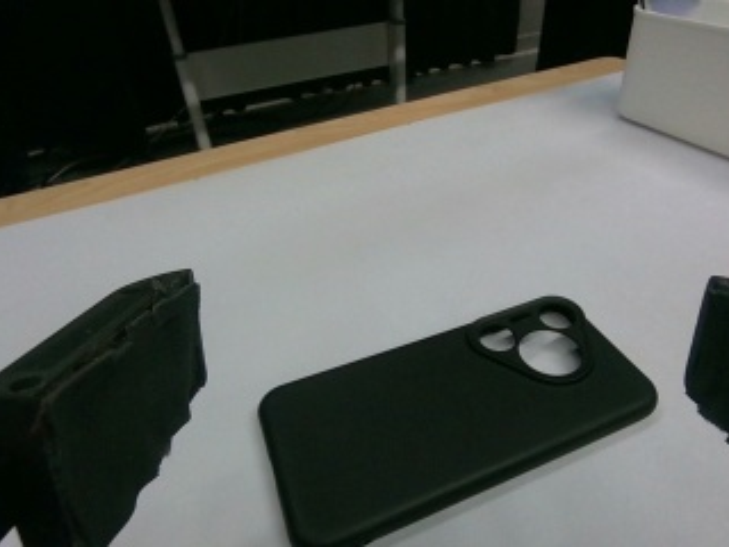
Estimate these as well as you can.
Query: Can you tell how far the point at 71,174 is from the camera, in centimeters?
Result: Around 177.6 centimeters
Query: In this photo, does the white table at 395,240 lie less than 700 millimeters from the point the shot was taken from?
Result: Yes
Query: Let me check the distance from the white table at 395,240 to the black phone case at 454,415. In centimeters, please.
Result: Around 14.5 centimeters
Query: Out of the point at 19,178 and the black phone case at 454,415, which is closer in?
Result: The black phone case at 454,415
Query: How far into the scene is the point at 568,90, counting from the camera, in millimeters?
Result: Around 522 millimeters
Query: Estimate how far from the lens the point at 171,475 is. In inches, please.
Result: Around 8.1 inches
